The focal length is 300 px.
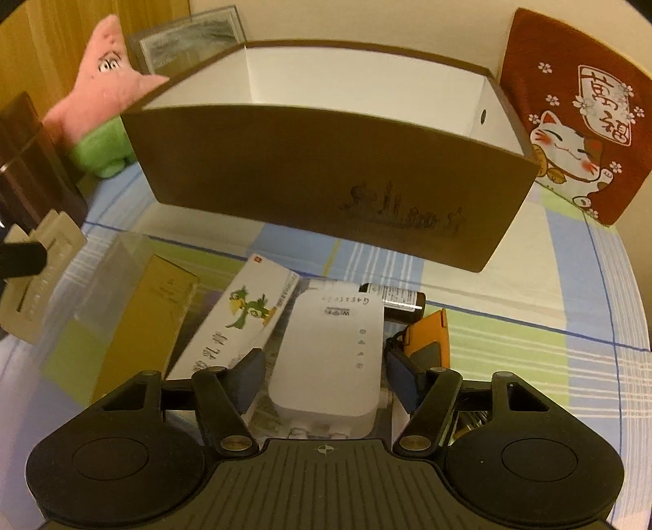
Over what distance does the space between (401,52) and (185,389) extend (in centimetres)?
40.8

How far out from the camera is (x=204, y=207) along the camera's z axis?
0.281 metres

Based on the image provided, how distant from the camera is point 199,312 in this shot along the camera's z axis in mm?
223

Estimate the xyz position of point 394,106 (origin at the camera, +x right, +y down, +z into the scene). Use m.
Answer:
(0.095, -0.242, 0.362)

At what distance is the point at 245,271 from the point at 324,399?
104mm

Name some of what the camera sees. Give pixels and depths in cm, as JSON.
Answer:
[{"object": "white router", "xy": [330, 354], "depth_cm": 16.1}, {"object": "yellow box", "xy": [150, 317], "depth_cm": 15.6}, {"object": "green bird", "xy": [240, 322], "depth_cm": 17.7}, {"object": "orange utility knife", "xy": [427, 338], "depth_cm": 17.4}]

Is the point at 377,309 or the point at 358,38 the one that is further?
the point at 358,38

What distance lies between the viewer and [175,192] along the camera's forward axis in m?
0.274

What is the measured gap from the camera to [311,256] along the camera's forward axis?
0.253 m

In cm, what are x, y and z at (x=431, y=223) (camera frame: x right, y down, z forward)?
(7.9, -4.4, 21.4)

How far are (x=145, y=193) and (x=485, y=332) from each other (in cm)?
38.3

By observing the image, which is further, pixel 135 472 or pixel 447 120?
pixel 447 120

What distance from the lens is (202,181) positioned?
0.250 meters

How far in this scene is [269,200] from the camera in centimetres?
24.8

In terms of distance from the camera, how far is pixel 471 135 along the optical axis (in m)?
0.346

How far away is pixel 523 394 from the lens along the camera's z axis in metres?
0.071

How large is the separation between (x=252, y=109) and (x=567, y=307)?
0.311 meters

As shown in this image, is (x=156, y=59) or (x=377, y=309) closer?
(x=377, y=309)
